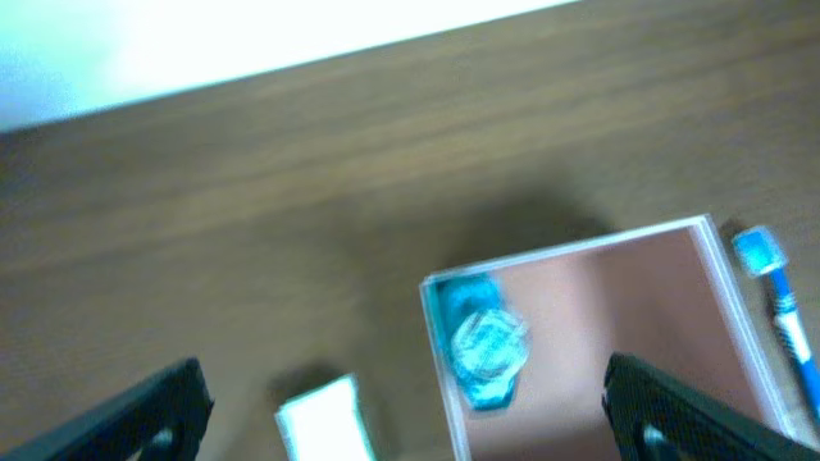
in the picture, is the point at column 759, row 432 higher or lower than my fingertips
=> Lower.
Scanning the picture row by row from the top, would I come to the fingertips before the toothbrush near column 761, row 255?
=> No.
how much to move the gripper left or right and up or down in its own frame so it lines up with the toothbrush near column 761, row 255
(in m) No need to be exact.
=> 0.29 m to the right / 0.10 m down.
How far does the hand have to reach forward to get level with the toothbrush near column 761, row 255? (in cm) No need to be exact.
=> 23 cm.
